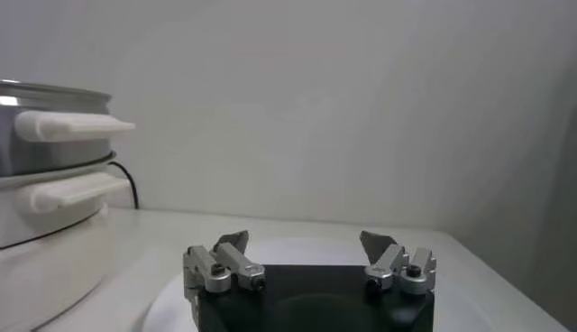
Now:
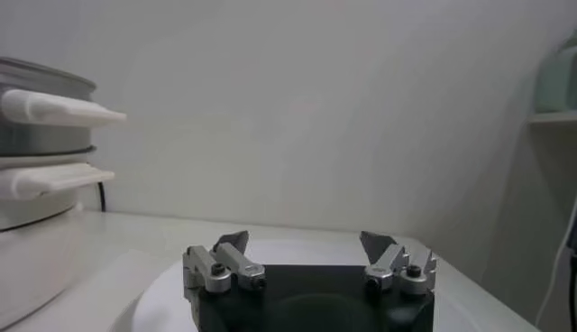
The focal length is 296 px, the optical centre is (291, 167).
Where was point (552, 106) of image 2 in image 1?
out of view
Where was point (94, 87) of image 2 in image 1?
[108, 97]
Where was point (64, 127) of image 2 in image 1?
[79, 140]
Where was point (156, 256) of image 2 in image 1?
[178, 254]
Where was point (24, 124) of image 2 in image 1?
[38, 142]
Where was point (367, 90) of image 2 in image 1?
[390, 78]
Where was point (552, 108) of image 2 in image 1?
out of view
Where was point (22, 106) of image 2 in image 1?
[33, 128]
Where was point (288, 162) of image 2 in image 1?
[308, 157]
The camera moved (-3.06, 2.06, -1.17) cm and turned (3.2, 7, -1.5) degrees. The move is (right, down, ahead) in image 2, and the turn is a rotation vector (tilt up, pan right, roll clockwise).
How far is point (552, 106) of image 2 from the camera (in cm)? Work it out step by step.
In image 1: out of view, so can't triangulate
Depth by eye ≈ 55.1 cm
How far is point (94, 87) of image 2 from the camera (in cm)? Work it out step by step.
In image 1: (108, 97)
Lens distortion: small
Without the rotation = (108, 97) rotated by (-3.2, -7, 1.5) degrees = (58, 103)
Shift in x = 58 − 94 = -36 px
Pixels from centre = 58 − 291 = -233 px
Depth = (focal length × move right − pixels from centre × move ahead) / shift = (296 × (-3.06) − (-233) × (-1.17)) / (-36) = (-905.76 − 272.61) / (-36) = -1178.37 / (-36) = 32.7 cm
